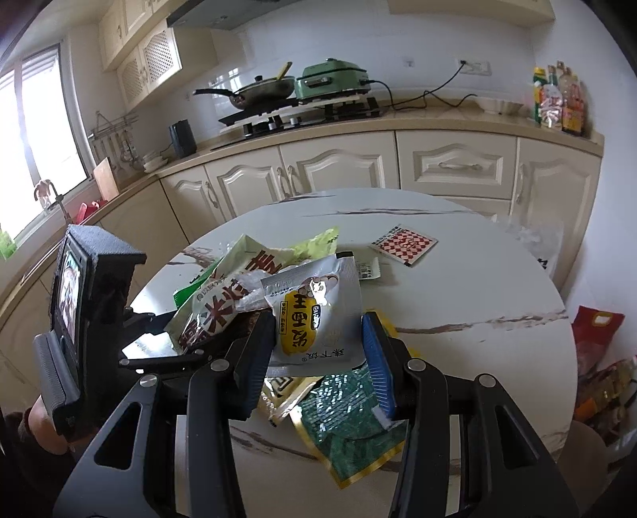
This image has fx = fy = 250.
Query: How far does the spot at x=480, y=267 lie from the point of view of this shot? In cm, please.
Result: Approximately 22.5 cm
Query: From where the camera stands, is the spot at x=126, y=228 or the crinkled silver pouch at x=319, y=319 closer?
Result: The crinkled silver pouch at x=319, y=319
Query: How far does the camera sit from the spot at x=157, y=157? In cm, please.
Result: Approximately 136.4 cm
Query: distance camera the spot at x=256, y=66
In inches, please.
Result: Approximately 43.9 in
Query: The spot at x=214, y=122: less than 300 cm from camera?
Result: Yes
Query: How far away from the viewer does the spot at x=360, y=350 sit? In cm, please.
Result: Approximately 11.3 cm
